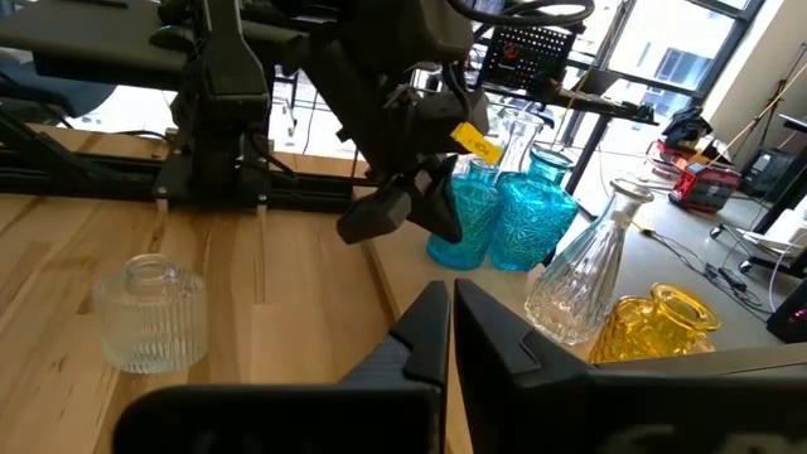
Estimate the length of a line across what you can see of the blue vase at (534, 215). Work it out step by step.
Real size ≈ 12.8 cm
Opposite edges: (528, 270), (542, 150)
Size in the image = sqrt((542 - 528)^2 + (270 - 150)^2) = 121 px
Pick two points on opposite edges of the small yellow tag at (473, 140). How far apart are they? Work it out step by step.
Real size ≈ 4.1 cm
Opposite edges: (456, 126), (497, 160)
Size in the image = sqrt((497 - 456)^2 + (160 - 126)^2) = 53 px
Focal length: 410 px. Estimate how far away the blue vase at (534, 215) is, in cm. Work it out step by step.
Distance from the camera = focal length * real size / size in the image = 410 * 12.8 / 121 = 43.4 cm
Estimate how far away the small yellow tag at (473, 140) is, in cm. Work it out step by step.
Distance from the camera = focal length * real size / size in the image = 410 * 4.1 / 53 = 31.7 cm
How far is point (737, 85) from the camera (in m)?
4.439
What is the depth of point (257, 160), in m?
0.539
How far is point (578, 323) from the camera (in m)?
0.356
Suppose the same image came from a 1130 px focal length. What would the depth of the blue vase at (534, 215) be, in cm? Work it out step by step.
Distance from the camera = focal length * real size / size in the image = 1130 * 12.8 / 121 = 119.5 cm
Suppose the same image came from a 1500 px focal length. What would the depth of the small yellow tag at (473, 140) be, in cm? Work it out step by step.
Distance from the camera = focal length * real size / size in the image = 1500 * 4.1 / 53 = 116.0 cm
